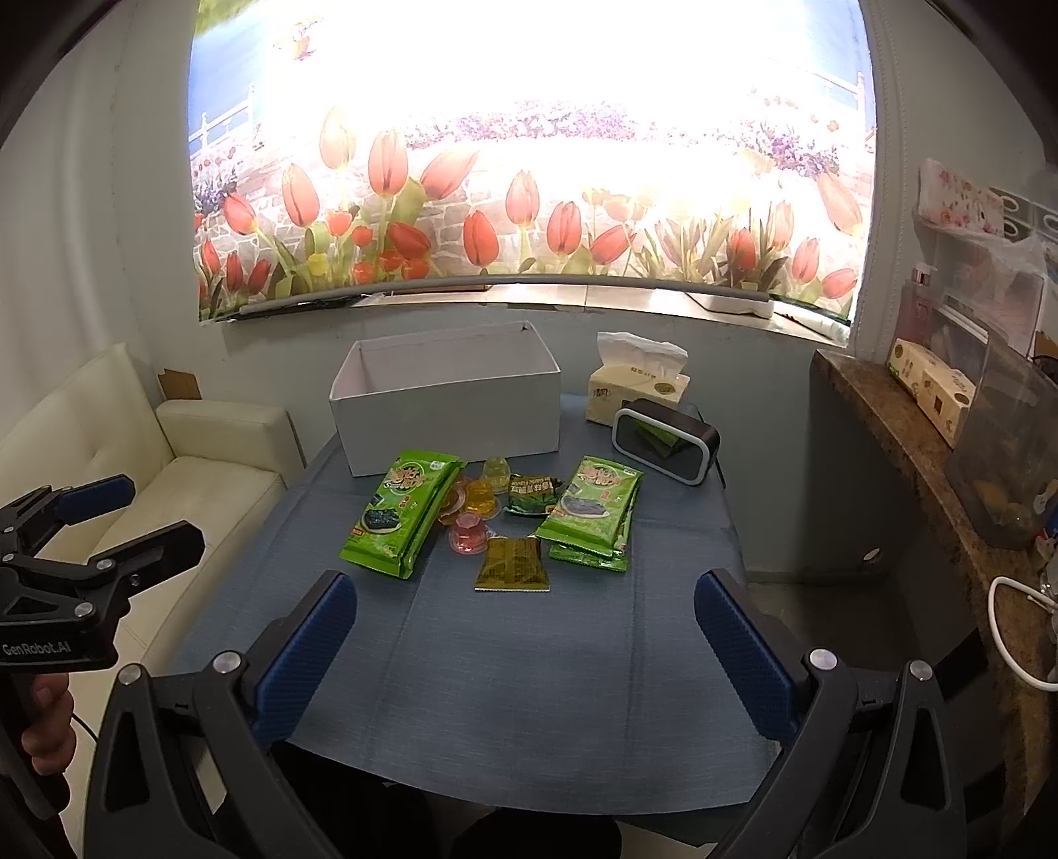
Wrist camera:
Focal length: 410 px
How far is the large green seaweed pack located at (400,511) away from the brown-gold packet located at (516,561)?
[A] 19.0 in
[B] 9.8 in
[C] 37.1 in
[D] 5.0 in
D
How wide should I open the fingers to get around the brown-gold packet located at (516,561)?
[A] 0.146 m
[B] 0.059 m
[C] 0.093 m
B
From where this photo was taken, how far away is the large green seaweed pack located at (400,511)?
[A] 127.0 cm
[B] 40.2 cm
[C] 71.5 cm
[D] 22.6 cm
B
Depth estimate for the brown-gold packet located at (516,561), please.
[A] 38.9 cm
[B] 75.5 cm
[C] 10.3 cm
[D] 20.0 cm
A
